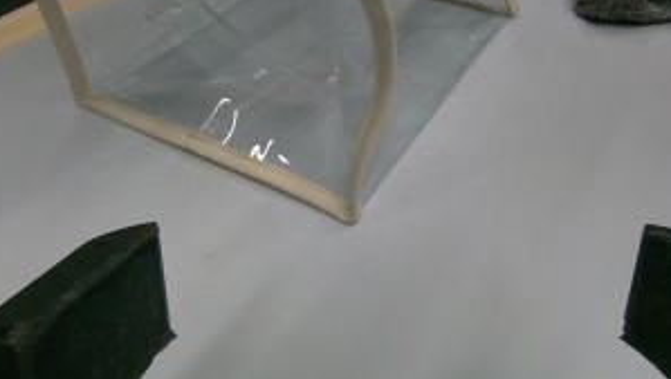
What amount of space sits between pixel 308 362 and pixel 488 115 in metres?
0.190

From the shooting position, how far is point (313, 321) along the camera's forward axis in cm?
21.4

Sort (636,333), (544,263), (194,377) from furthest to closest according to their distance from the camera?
(544,263) > (194,377) > (636,333)

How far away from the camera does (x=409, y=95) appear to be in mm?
320

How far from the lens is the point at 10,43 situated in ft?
1.216

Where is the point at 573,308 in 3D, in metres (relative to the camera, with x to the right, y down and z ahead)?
(0.108, 0.054, 0.215)

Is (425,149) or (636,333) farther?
(425,149)

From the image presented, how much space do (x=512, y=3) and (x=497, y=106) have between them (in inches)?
4.68

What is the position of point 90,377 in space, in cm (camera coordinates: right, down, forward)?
(-3.4, 2.7, 6.8)

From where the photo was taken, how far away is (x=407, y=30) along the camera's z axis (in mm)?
370

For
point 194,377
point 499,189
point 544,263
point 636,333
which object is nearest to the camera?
point 636,333

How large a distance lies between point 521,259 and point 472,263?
0.025 m

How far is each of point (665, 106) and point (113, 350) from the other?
1.143 ft

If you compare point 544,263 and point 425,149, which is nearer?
point 544,263

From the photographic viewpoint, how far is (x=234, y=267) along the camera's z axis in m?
0.234

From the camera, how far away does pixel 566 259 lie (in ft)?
0.763

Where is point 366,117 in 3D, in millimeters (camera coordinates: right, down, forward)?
(15, -33, 225)

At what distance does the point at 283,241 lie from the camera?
0.801 ft

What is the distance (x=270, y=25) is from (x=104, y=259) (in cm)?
33.2

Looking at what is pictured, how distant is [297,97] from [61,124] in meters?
0.146

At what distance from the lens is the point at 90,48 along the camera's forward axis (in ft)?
1.194

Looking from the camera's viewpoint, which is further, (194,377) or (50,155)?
(50,155)

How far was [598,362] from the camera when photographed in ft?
0.647
